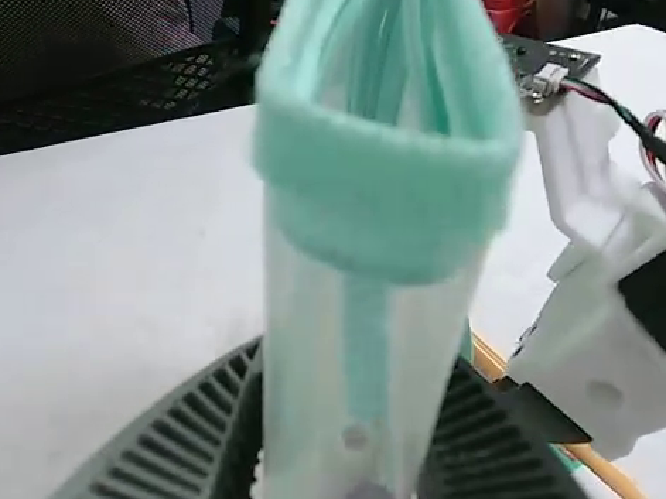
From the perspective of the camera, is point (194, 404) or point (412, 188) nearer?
point (412, 188)

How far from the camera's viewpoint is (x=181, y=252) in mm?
365

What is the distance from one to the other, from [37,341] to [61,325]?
0.013 m

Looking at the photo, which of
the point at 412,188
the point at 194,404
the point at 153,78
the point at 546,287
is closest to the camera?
the point at 412,188

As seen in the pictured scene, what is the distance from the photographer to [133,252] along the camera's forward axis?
362 millimetres

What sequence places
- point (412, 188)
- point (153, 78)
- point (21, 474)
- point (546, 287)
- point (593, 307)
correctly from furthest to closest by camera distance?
point (153, 78) > point (546, 287) > point (21, 474) > point (593, 307) > point (412, 188)

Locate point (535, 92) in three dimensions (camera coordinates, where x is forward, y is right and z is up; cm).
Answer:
(17.0, 5.4, 4.2)

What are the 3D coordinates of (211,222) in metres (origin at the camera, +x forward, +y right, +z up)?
(0.387, -0.074, 0.016)

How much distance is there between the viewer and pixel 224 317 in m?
0.328

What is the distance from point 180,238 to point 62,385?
0.369 ft

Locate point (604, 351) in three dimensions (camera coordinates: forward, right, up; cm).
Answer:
(15.1, 6.3, -2.3)

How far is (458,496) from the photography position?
9.4 centimetres

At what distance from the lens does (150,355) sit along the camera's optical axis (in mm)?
306

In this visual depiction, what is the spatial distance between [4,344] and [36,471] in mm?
77

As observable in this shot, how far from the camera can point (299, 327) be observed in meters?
0.096

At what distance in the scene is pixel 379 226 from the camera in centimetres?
8.2

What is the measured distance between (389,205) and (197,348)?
0.248 m

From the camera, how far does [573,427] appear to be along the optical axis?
173 millimetres

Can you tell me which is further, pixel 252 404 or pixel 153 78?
pixel 153 78

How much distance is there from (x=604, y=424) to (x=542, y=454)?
3.11 inches

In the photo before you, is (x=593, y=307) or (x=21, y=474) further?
(x=21, y=474)

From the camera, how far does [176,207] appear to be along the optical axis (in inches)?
15.59
